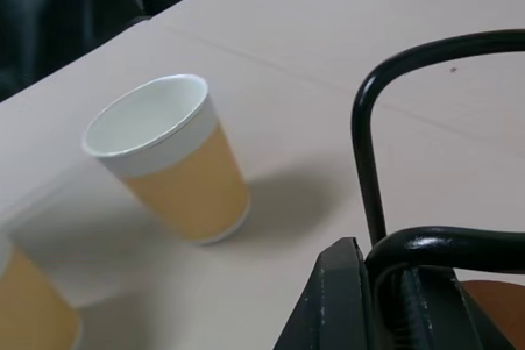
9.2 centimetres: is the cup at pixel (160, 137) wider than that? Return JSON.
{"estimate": false}
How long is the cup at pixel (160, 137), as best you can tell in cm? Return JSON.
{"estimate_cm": 10.3}
